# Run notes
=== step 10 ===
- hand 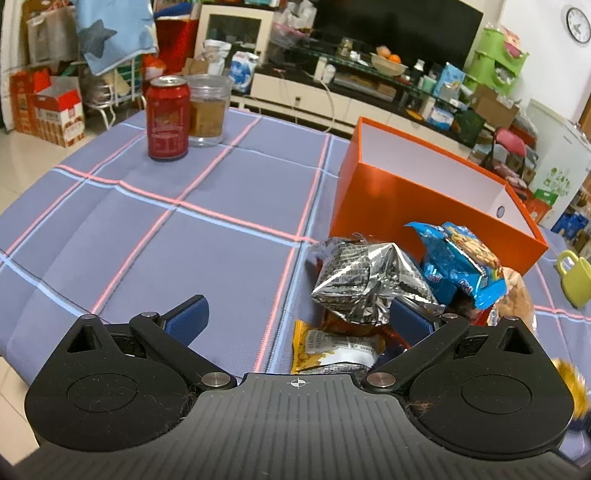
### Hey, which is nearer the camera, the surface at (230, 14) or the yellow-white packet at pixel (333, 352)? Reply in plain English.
Looks like the yellow-white packet at pixel (333, 352).

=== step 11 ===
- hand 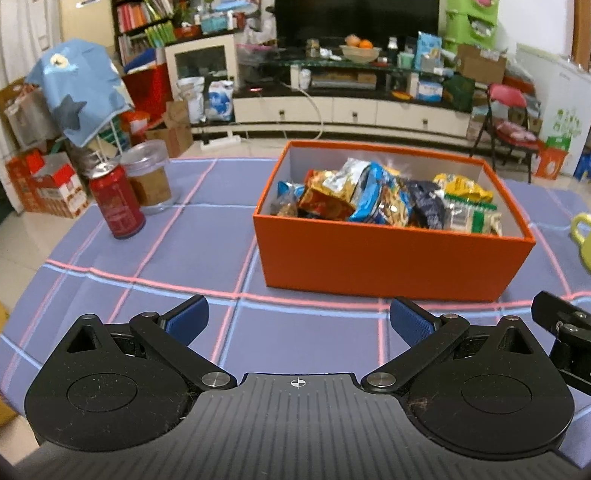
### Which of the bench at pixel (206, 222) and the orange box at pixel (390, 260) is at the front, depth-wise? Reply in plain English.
The orange box is nearer the lens.

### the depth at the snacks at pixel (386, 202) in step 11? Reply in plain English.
Maybe 10 in.

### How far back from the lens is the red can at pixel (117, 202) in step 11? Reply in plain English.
Depth: 14 in.

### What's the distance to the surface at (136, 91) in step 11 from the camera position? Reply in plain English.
Approximately 56 in.

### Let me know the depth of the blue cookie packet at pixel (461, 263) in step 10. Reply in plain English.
Depth: 7 in.

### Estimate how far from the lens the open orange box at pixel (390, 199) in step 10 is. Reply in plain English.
Close to 11 in.

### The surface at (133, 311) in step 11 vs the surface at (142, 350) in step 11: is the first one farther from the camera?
yes

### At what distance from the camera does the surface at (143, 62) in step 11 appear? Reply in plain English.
About 55 in.

